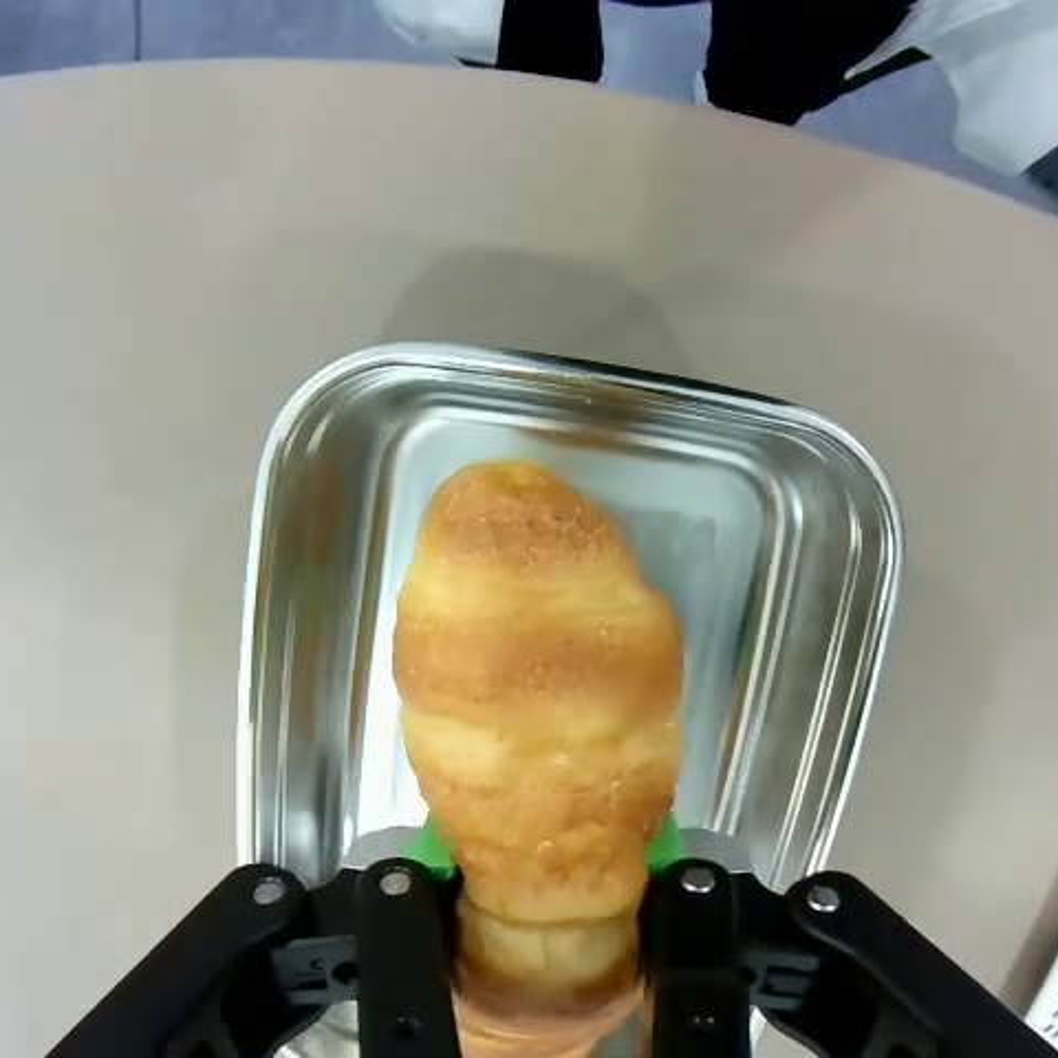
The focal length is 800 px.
What does the golden croissant-shaped bread at (538,651) measure across?
a: 7.7 cm
b: 3.8 cm
-> b
